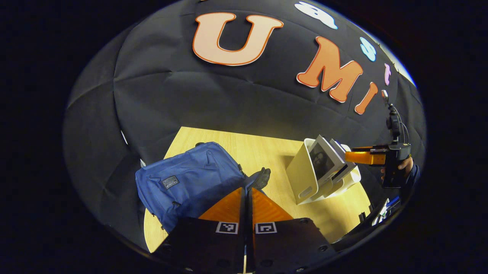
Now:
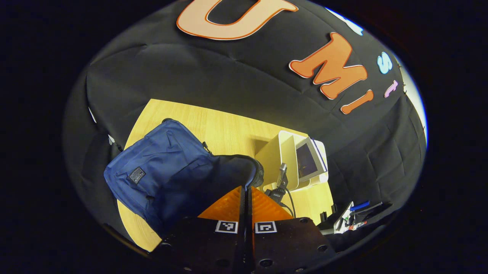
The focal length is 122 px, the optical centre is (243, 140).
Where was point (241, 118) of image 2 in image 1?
[268, 138]
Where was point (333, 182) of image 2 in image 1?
[368, 185]
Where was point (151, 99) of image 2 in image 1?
[181, 127]
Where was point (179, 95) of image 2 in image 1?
[208, 121]
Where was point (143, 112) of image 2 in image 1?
[175, 140]
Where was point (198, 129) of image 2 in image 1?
[230, 151]
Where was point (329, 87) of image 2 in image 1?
[336, 91]
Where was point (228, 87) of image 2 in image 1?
[251, 109]
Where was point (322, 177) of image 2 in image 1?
[354, 176]
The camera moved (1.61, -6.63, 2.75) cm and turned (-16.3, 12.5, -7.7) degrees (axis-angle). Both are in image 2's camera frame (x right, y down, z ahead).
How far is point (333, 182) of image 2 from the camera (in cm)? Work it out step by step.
Match in image 1: (368, 185)
Lens distortion: too large to triangulate
Estimated depth ≈ 107.9 cm
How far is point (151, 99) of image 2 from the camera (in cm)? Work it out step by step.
Match in image 1: (181, 127)
Lens distortion: too large to triangulate
Estimated depth ≈ 43.9 cm
